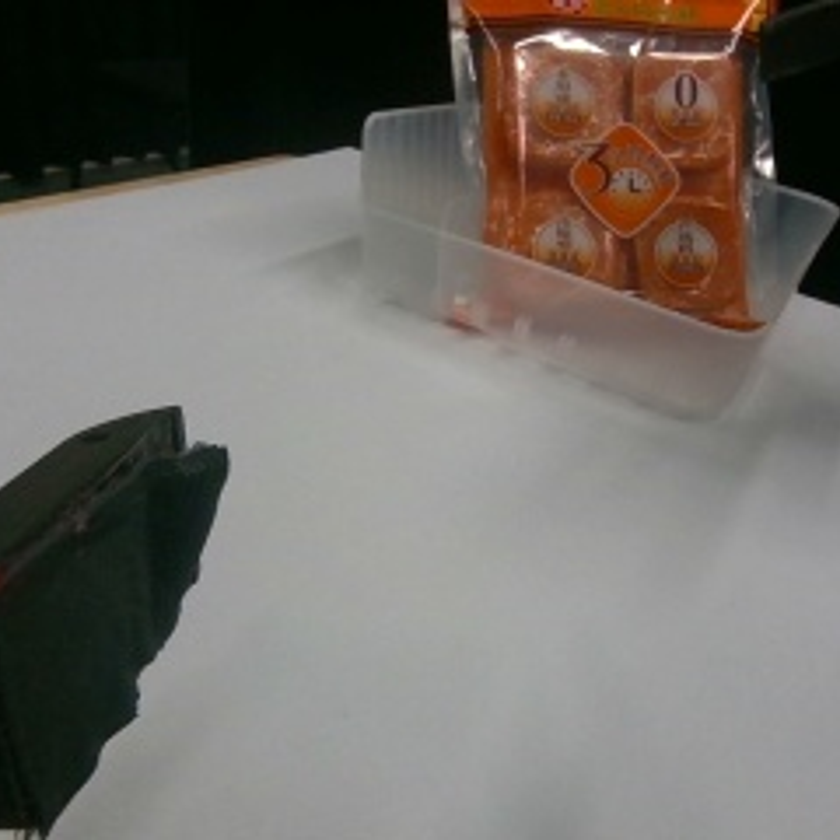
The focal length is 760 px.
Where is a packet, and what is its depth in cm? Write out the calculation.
Pixel: (610, 96)
Opposite edges: (474, 164), (768, 164)
Size in pixels = 768 − 474 = 294 px
True size ≈ 15.2 cm
Distance = focal length × true size ÷ size in pixels = 760 × 15.2 ÷ 294 = 39.3 cm
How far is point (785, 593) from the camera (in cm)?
27.1
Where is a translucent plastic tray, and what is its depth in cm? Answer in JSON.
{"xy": [677, 362], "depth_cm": 34.7}
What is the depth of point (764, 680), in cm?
23.4
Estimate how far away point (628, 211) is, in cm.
39.3
